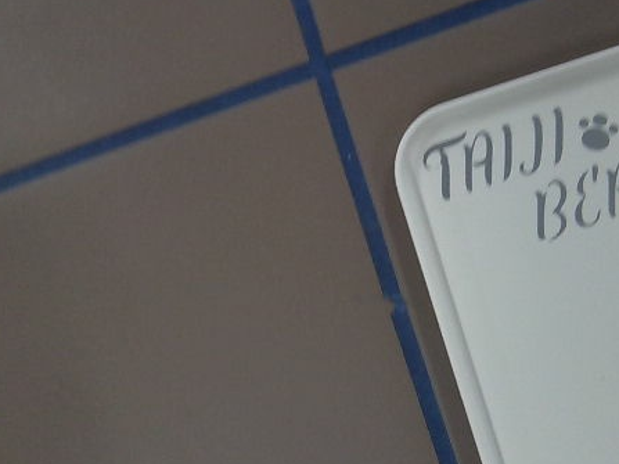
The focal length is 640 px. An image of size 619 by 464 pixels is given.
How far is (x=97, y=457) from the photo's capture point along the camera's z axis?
0.398 m

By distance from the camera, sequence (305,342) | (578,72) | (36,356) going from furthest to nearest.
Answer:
(36,356)
(305,342)
(578,72)

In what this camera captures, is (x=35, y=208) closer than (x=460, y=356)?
No

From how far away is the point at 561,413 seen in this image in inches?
13.65

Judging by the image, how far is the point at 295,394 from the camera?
14.74 inches

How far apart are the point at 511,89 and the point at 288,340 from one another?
187mm

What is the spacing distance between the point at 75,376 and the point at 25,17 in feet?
0.702

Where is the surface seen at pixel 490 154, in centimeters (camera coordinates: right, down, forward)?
(9.9, -4.3, 34.6)

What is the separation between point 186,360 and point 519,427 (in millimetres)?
193

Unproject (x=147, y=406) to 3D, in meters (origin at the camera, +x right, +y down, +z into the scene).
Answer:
(-0.094, 0.102, 0.391)

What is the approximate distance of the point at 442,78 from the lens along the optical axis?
34.9cm

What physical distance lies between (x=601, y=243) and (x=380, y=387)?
0.479 ft

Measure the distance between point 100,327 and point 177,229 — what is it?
0.075 meters

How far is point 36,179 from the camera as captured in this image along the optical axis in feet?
1.293

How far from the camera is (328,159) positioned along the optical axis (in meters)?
0.363

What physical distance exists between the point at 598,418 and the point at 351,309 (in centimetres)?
14.8

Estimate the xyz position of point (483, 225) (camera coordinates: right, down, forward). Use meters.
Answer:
(0.096, -0.004, 0.349)

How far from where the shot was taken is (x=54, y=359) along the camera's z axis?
399mm

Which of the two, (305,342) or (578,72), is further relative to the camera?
(305,342)

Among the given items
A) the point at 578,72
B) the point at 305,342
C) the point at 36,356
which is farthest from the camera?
the point at 36,356

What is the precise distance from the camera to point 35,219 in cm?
39.6

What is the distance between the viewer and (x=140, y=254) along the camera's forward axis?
0.386 meters

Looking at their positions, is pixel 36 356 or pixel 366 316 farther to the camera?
pixel 36 356
